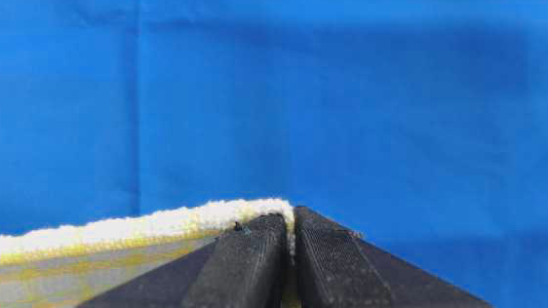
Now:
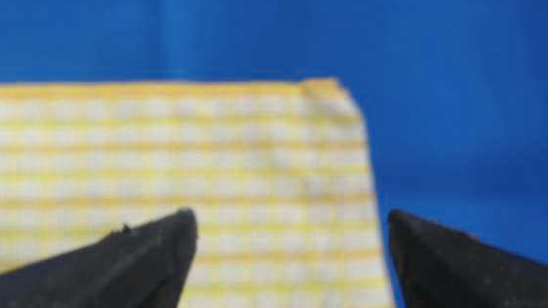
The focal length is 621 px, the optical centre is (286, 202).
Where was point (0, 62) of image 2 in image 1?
out of view
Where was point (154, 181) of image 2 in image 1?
out of view
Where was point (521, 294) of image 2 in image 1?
on the gripper
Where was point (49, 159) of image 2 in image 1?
out of view
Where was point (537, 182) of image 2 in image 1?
out of view
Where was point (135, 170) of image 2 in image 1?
out of view
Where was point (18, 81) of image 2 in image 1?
out of view
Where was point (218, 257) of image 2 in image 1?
out of view
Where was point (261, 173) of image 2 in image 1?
out of view
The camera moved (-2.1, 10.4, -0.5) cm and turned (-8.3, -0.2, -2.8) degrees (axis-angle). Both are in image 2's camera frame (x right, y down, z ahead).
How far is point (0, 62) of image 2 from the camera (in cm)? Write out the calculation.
Match in image 1: out of view, so can't triangulate
Depth ≈ 27.6 cm
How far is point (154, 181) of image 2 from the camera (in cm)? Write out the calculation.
Match in image 1: out of view, so can't triangulate
Depth ≈ 26.6 cm
